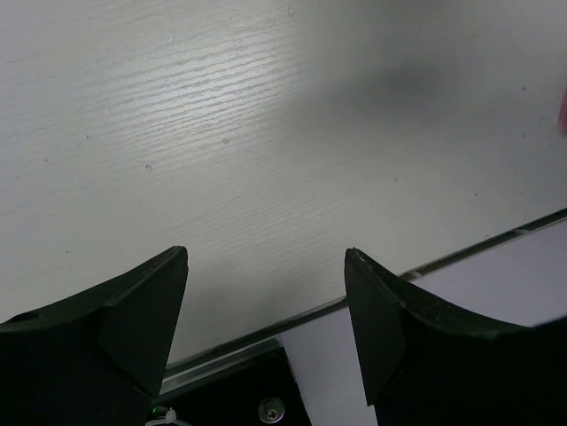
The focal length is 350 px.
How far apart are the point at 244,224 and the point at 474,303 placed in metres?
0.189

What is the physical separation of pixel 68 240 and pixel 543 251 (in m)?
0.351

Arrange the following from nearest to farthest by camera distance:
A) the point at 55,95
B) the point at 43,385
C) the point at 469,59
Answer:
the point at 43,385 → the point at 55,95 → the point at 469,59

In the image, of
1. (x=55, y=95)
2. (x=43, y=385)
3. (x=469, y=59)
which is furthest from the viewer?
(x=469, y=59)

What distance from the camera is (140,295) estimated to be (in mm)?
101

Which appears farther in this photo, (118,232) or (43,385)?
(118,232)

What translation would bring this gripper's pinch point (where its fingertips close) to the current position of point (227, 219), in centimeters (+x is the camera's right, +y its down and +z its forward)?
(-2.9, -1.4, 8.9)

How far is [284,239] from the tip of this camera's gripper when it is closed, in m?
0.096

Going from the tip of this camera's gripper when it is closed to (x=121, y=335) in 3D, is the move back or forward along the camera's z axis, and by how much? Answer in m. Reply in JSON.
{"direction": "back", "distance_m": 0.060}

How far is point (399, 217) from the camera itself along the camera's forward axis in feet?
0.839

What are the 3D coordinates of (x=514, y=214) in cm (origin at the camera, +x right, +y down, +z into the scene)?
(18.5, -0.2, 26.9)

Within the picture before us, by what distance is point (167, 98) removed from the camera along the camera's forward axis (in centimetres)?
22.7

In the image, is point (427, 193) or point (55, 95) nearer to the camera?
point (55, 95)

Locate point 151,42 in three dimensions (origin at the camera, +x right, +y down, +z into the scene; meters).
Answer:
(-0.081, -0.112, 0.223)

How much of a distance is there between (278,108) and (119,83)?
0.343 ft

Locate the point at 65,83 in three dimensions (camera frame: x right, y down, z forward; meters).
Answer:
(-0.134, -0.084, 0.218)

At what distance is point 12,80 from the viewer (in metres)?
0.214

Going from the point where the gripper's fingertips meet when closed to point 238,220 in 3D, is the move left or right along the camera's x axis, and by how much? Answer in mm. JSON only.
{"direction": "left", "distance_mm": 21}

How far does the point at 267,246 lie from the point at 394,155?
0.112m

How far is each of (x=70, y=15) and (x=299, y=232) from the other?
0.664 ft

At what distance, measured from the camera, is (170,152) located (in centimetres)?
23.0

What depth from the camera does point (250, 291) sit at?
0.245 metres

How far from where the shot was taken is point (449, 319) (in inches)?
2.89

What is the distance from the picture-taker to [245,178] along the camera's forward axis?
0.238 meters

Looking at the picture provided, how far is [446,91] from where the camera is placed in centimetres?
25.3

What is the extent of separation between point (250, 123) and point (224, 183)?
0.144 ft

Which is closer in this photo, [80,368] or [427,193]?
[80,368]
